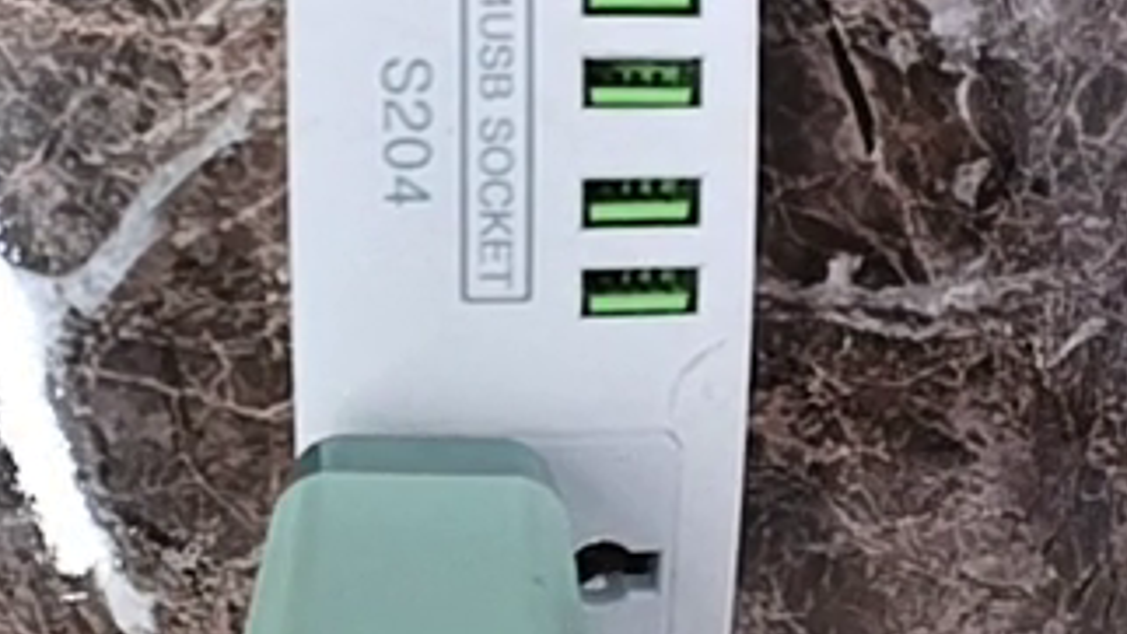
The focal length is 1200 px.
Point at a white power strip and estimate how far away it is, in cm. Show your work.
Position in the image: (523, 26)
Edges: (297, 331), (752, 338)
Size in pixels = sqrt((752 - 297)^2 + (338 - 331)^2) = 455 px
Physical size: about 4.8 cm
Distance = focal length * physical size / size in pixels = 1200 * 4.8 / 455 = 12.7 cm
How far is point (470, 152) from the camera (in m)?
0.121
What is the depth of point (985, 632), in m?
0.159
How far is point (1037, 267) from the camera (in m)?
0.154
